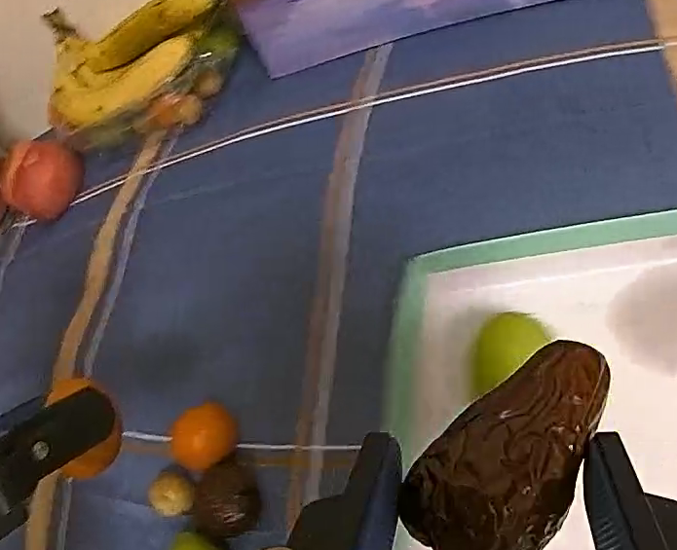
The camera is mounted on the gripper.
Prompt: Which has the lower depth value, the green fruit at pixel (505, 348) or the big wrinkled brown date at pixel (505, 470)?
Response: the big wrinkled brown date

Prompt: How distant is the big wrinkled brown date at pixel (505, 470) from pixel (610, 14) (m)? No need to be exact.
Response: 0.34m

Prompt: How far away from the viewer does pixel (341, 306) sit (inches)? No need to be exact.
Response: 12in

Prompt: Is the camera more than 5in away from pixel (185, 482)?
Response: yes

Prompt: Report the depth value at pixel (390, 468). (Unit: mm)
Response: 107mm

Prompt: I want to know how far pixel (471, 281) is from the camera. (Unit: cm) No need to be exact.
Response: 27cm

